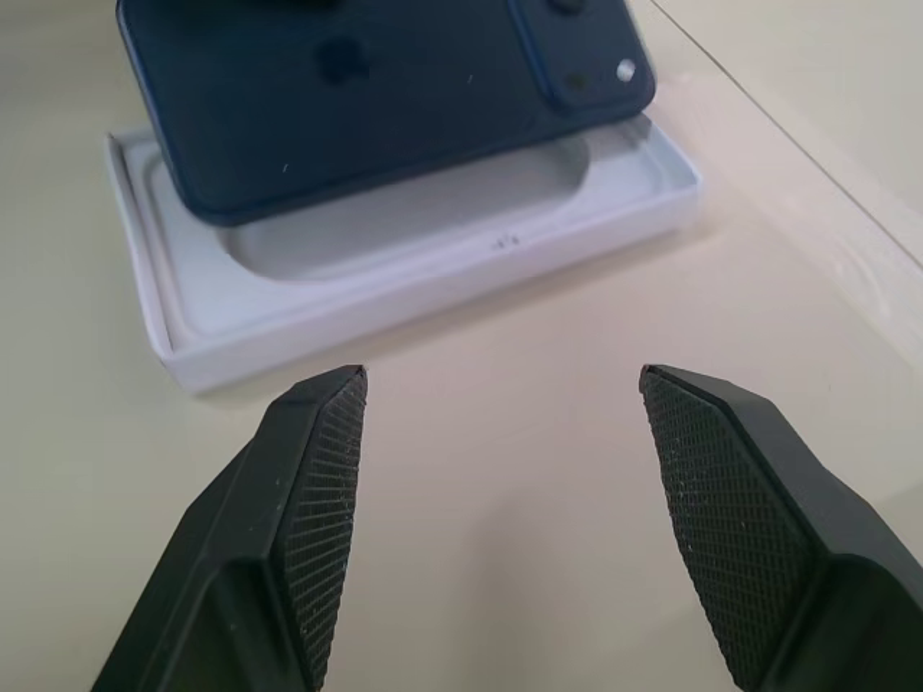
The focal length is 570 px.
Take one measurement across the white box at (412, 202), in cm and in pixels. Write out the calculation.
Actual size ~ 19.6 cm
Endpoints: (135, 268), (671, 142)
Apparent size = sqrt((671 - 135)**2 + (268 - 142)**2) = 551 px
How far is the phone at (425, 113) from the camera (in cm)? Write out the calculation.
Actual size ~ 15.5 cm
Endpoints: (150, 113), (638, 113)
Apparent size = 638 - 150 = 488 px
Distance from the camera = focal length * actual size / apparent size = 570 * 15.5 / 488 = 18.1 cm
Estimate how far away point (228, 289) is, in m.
0.18
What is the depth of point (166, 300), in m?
0.18
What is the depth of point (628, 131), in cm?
22.7
